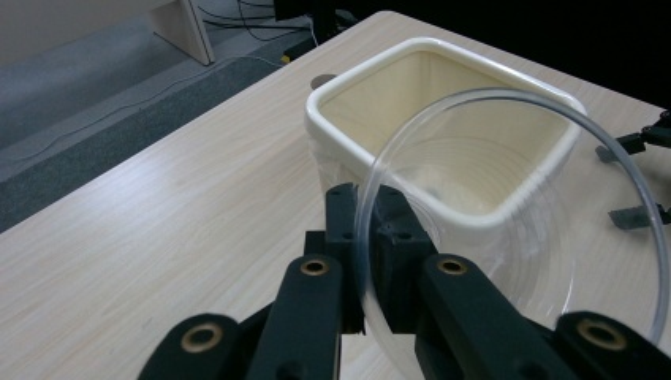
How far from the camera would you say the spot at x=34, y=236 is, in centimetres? Roughly 36.6 cm.
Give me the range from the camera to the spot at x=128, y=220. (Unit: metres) Roughly 0.373 m.
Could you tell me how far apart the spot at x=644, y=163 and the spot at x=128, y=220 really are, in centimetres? Somewhere around 59.3 cm.
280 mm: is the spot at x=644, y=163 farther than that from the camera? Yes.
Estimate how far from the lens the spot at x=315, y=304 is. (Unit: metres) It's roughly 0.062 m from the lens.
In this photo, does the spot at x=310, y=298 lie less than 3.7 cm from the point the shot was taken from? No.
